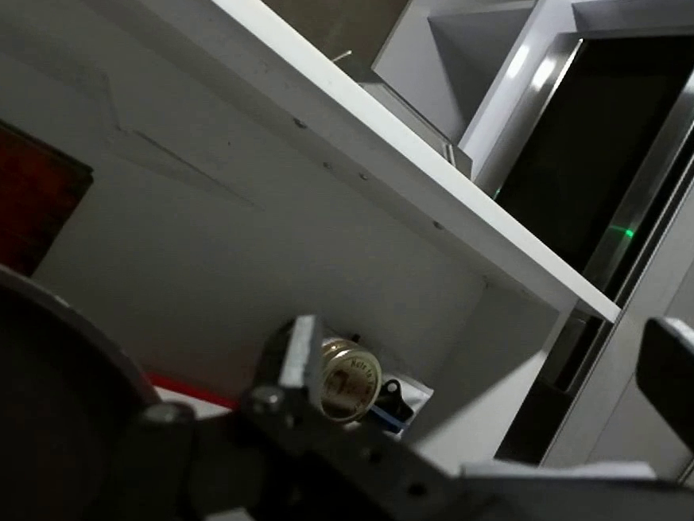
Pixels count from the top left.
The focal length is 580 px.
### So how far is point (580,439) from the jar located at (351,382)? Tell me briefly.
It comes to 27.7 cm.

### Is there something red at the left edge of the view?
Yes, there is.

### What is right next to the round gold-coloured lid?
A small black item with a hole in it is next to the lid.

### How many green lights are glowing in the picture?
There is one glowing green light.

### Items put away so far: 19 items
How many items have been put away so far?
19 items

